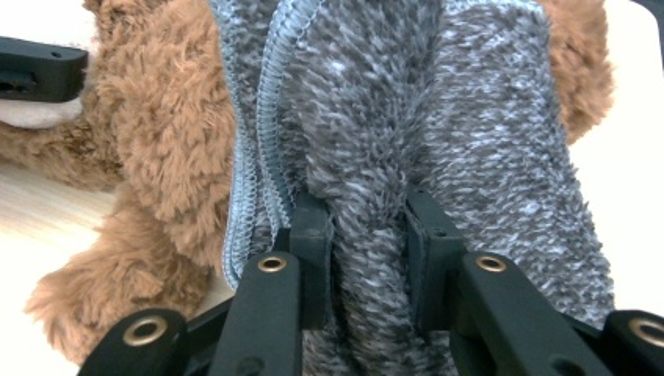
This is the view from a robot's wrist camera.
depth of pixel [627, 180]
23.9 cm
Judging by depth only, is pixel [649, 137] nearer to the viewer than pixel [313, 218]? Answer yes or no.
no
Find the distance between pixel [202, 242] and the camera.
14.2 cm
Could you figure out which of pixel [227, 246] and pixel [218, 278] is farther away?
pixel [218, 278]
